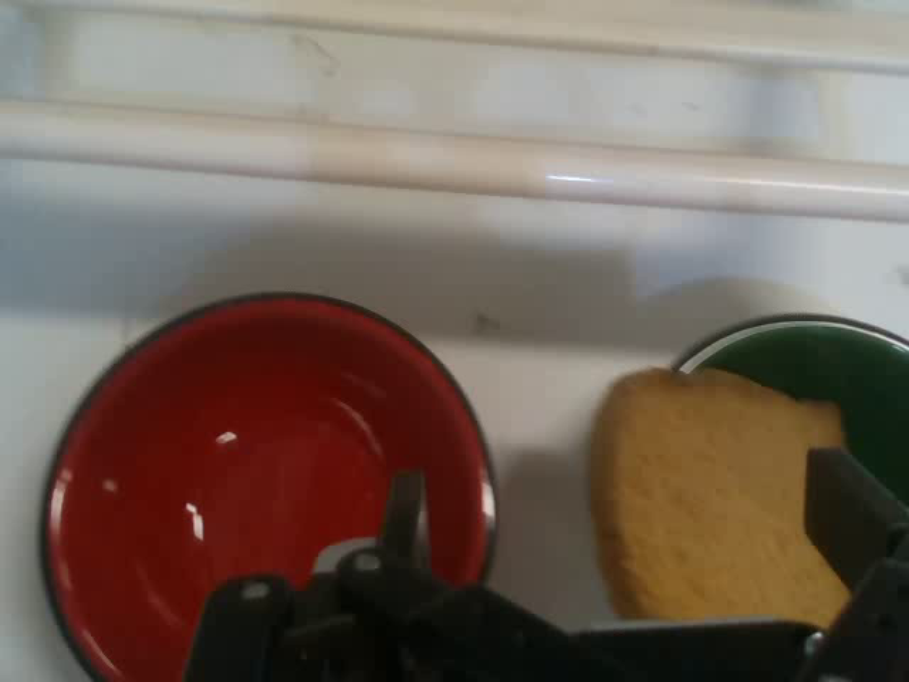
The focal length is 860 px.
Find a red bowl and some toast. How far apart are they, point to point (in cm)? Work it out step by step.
Red bowl: pixel (257, 469), depth ≈ 35.5 cm
Toast: pixel (710, 496), depth ≈ 29.2 cm
Gap in the image plane ≈ 16.8 cm
Depth gap = 35.5 − 29.2 = 6.3 cm
Total distance = √(gap in the image plane² + depth gap²) = √(16.8² + 6.3²) = 17.9 cm
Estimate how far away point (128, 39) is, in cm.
42.1
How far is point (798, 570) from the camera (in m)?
0.29
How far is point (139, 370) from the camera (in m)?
0.32
